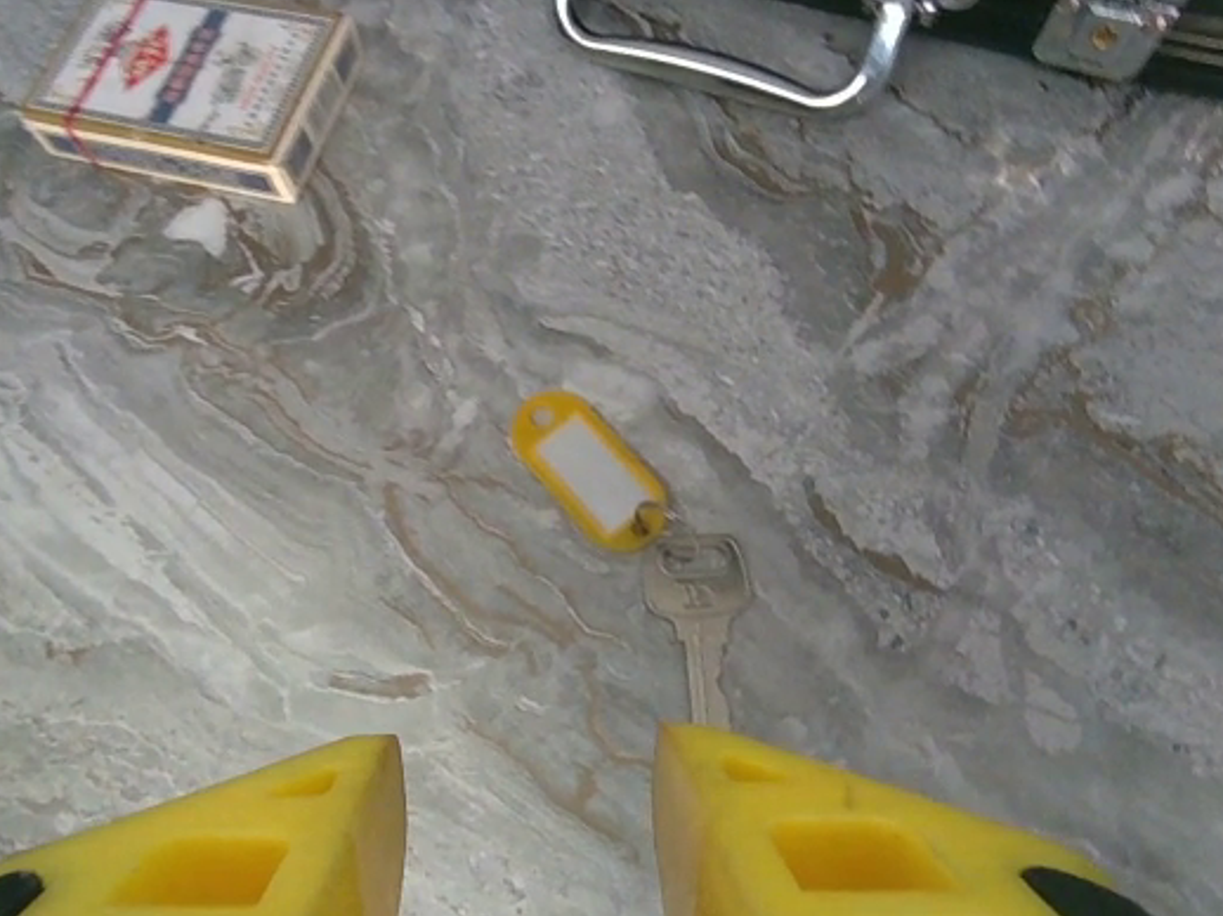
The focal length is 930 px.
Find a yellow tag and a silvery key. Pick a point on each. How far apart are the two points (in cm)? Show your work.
Yellow tag: pixel (589, 468), depth ≈ 23.0 cm
Silvery key: pixel (700, 610), depth ≈ 21.5 cm
Difference in the image plane ≈ 4.1 cm
Depth difference = 23.0 − 21.5 = 1.5 cm
Total distance = √(difference in the image plane² + depth difference²) = √(4.1² + 1.5²) = 4.4 cm
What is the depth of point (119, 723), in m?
0.219
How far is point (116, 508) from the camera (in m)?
0.242
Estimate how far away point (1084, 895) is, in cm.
6.0
